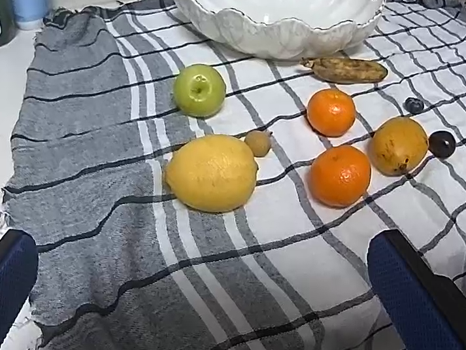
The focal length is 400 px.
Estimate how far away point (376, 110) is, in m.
0.39
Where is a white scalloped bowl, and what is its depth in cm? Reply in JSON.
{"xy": [266, 8], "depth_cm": 59.1}
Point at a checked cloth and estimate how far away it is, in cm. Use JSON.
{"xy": [234, 339], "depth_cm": 20.8}
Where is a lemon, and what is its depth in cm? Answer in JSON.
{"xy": [212, 174], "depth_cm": 26.4}
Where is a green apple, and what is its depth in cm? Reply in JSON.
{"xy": [198, 85], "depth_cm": 35.9}
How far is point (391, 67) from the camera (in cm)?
47.1
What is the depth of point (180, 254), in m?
0.26
